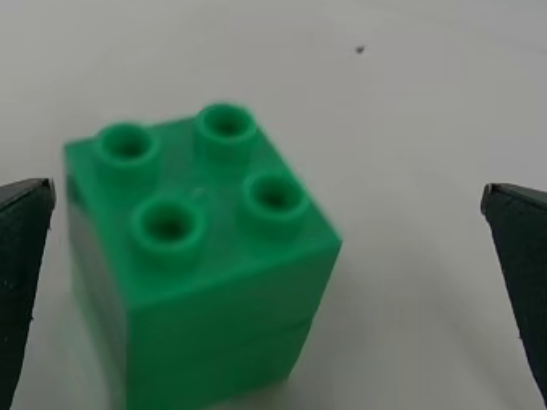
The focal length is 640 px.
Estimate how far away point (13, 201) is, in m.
0.086
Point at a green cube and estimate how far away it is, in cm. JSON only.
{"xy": [199, 261], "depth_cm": 8.6}
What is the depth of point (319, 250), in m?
0.088
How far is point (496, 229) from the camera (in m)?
0.098
